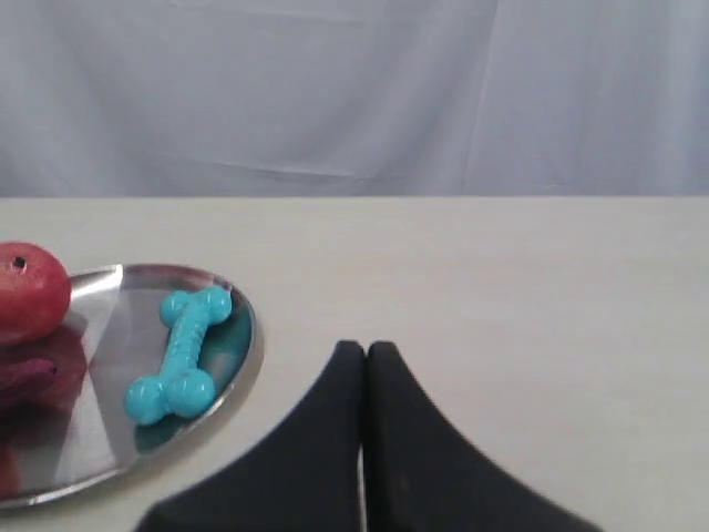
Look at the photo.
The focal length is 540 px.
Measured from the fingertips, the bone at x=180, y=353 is 32 cm away.
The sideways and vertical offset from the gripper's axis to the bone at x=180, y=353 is 13 cm left and 14 cm down.
